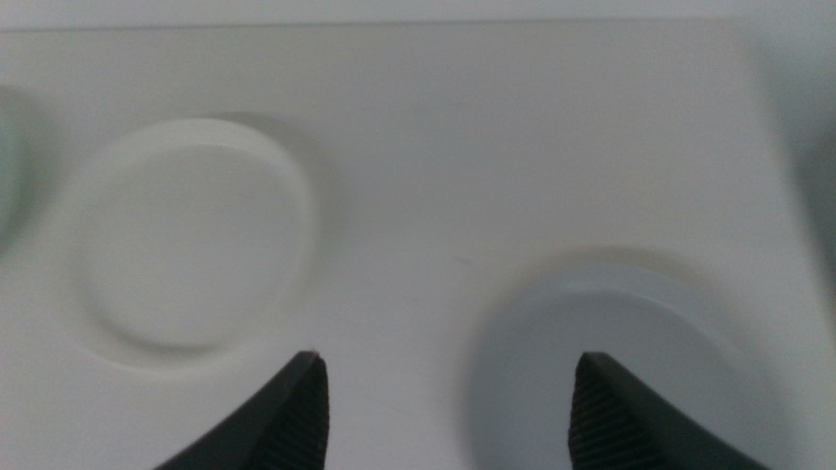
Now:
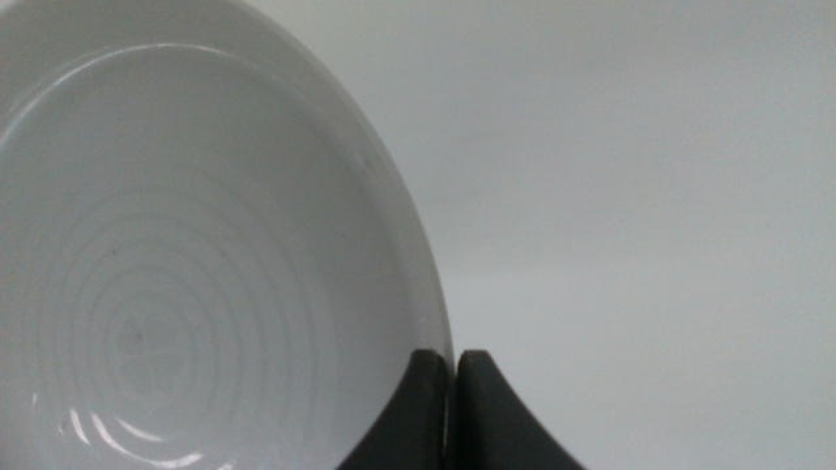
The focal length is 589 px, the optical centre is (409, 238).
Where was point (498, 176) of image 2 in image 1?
[467, 295]
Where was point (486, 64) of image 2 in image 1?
[467, 213]
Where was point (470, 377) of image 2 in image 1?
on the gripper
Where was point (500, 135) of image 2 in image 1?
[472, 265]
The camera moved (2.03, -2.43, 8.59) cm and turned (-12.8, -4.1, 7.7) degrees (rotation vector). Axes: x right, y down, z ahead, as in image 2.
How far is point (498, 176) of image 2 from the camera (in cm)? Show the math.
In image 1: (467, 295)
Lens distortion: small
With the camera's turn undone = (467, 295) rotated by (12.8, 4.1, -7.7) degrees = (509, 152)
Disparity in y = 152 - 176 = -24 px
Pixels from centre = 152 - 238 = -86 px
Depth = (focal length * move down - pixels from centre * move ahead) / disparity = (589 * (-2.43) - (-86) * 8.59) / (-24) = (-1431.27 - (-738.74)) / (-24) = -692.53 / (-24) = 28.9 cm
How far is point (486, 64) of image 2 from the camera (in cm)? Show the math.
In image 1: (467, 213)
Lens distortion: small
With the camera's turn undone = (467, 213) rotated by (12.8, 4.1, -7.7) degrees = (500, 66)
Disparity in x = 500 - 486 = 14 px
Pixels from centre = 500 - 409 = 91 px
Depth = (focal length * move right - pixels from centre * move ahead) / disparity = (589 * 2.03 - 91 * 8.59) / 14 = (1195.67 - 781.69) / 14 = 413.98 / 14 = 29.6 cm
